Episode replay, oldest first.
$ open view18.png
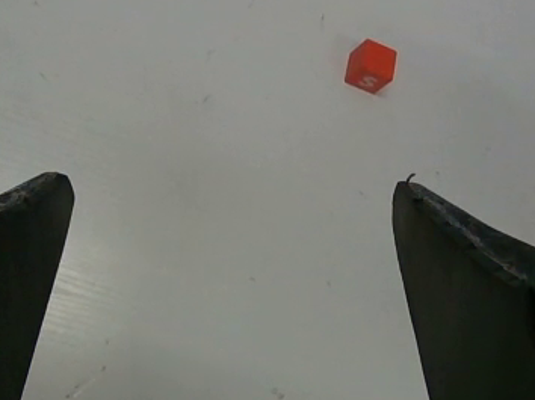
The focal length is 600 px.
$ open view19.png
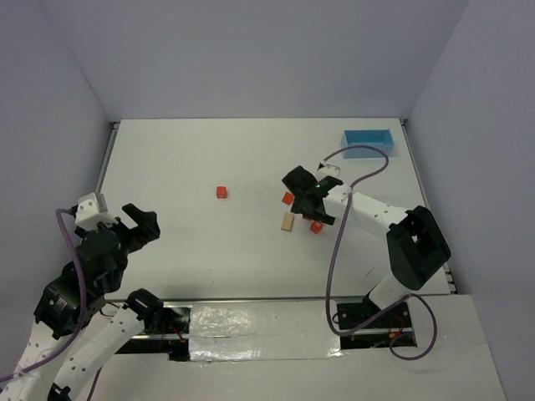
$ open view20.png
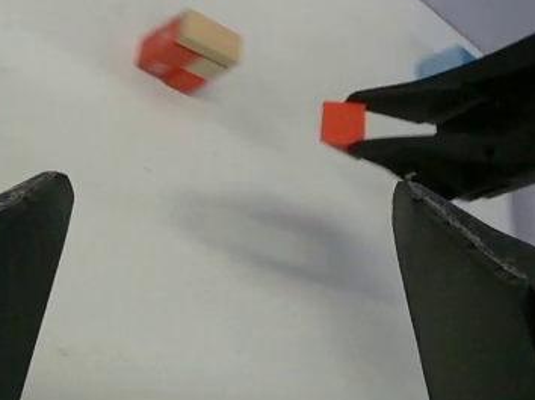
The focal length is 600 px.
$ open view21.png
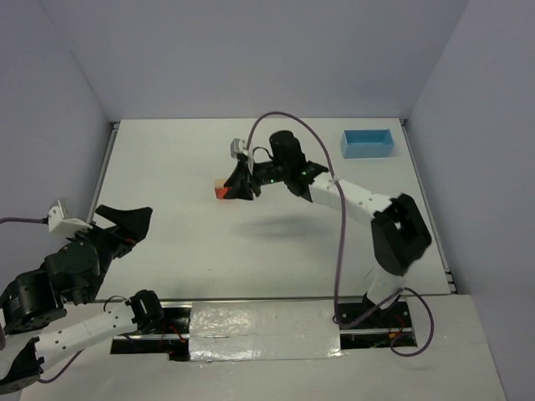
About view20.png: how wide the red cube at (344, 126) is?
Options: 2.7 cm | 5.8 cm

2.7 cm

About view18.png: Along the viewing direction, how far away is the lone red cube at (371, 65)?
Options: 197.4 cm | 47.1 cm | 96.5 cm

47.1 cm

